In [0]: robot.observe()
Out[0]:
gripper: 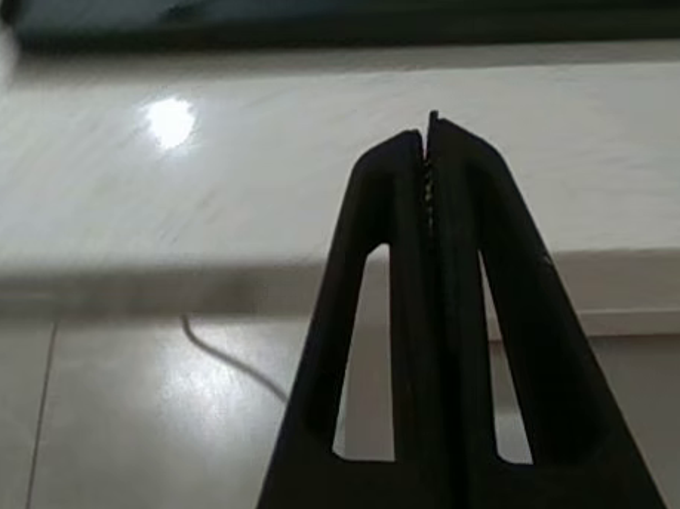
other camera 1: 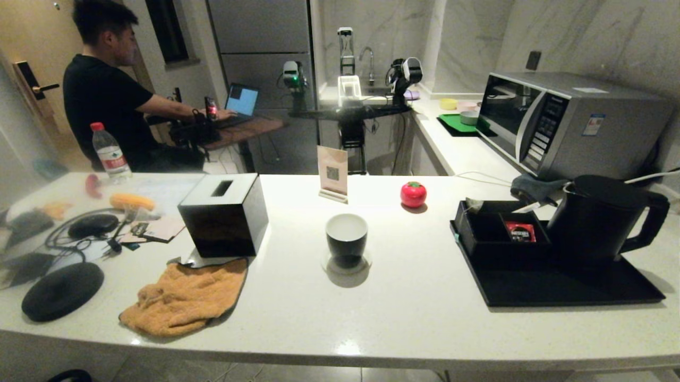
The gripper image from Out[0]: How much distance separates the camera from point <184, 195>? approximately 320 millimeters
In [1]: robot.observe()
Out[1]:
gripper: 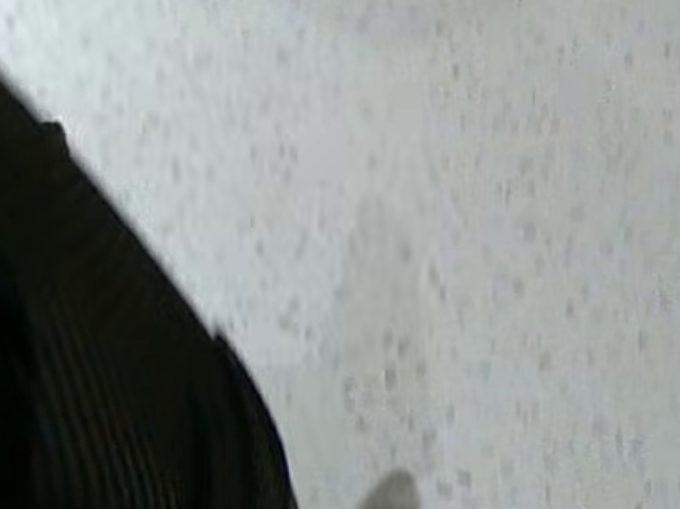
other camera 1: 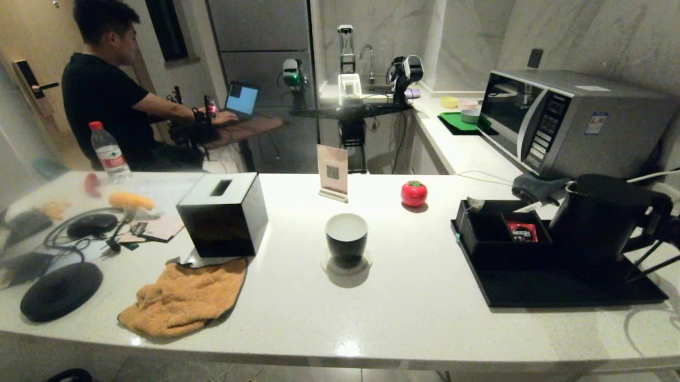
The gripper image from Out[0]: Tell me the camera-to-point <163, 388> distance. approximately 1189 millimeters
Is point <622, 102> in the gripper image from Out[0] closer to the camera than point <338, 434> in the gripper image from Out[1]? no
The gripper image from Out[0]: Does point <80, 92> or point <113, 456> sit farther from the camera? point <113, 456>
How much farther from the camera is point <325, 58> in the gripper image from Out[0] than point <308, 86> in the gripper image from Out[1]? 77 millimeters
